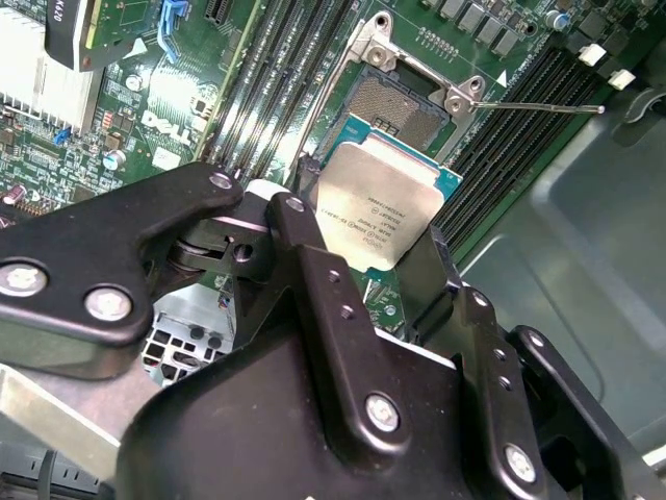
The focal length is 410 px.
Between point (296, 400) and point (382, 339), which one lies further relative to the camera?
point (382, 339)

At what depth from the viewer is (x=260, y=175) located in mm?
229

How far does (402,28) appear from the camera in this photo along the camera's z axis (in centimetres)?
19.0

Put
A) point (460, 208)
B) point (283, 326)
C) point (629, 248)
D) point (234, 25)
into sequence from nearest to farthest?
point (283, 326) → point (629, 248) → point (234, 25) → point (460, 208)

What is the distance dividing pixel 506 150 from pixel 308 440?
0.206 m

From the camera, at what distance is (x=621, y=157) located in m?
0.193

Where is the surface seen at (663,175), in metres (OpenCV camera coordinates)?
(0.139, -0.030, 0.170)

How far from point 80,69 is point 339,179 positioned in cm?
9.7

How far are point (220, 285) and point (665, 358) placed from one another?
0.767ft

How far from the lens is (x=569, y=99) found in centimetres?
20.5

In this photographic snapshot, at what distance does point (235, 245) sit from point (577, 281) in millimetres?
157

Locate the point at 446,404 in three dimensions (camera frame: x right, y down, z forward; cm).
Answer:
(2.3, 3.2, 8.2)

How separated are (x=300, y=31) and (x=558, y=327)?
0.178m

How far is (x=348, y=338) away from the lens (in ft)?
0.237

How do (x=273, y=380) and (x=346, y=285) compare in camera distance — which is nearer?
(x=273, y=380)

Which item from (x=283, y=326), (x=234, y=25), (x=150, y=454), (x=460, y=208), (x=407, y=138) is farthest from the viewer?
(x=460, y=208)

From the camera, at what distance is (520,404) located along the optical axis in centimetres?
8.3

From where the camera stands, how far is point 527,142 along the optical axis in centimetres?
21.7

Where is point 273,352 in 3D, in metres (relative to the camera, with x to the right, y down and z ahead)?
(-0.010, 0.018, 0.071)

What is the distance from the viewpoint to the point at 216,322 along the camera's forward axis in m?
0.316

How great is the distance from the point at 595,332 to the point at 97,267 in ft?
0.583

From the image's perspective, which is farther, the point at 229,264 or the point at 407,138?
the point at 407,138

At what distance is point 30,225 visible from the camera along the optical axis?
2.56 inches
